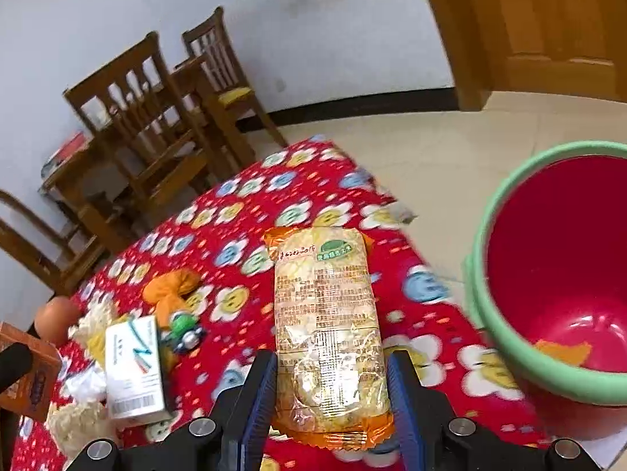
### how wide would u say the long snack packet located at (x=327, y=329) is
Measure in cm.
Probably around 3.8 cm.

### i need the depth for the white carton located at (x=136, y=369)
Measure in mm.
It's roughly 235 mm from the lens.

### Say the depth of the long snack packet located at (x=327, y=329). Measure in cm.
Looks like 12.6 cm.

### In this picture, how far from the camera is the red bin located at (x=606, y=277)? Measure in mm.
Estimated at 348 mm.

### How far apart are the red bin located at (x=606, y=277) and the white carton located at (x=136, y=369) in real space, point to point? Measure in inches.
My estimate is 19.9 in.

